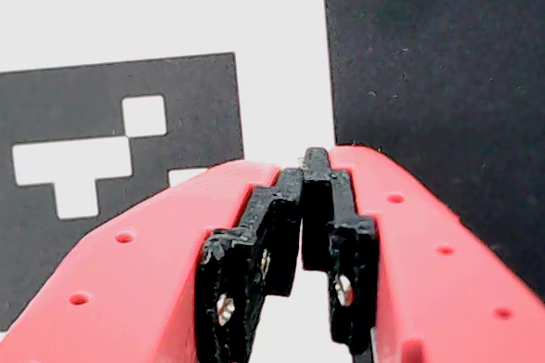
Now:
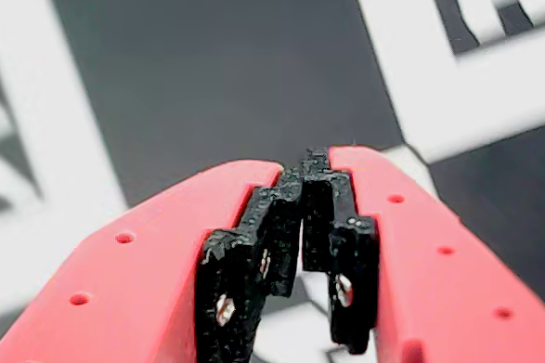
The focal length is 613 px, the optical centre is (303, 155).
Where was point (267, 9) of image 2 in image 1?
out of view
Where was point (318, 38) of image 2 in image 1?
out of view
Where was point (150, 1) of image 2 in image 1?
out of view
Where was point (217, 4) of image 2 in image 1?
out of view
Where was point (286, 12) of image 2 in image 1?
out of view
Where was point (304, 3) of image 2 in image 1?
out of view
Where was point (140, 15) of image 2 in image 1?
out of view
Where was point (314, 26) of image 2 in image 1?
out of view
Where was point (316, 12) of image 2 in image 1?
out of view
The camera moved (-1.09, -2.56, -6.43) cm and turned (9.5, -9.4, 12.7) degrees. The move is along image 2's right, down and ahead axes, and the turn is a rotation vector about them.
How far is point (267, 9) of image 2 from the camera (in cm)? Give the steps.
Same point in image 1: out of view, so can't triangulate
Depth by eye ~ 21.6 cm
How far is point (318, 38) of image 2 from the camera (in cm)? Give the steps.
Same point in image 1: out of view, so can't triangulate
Depth by eye ~ 21.4 cm
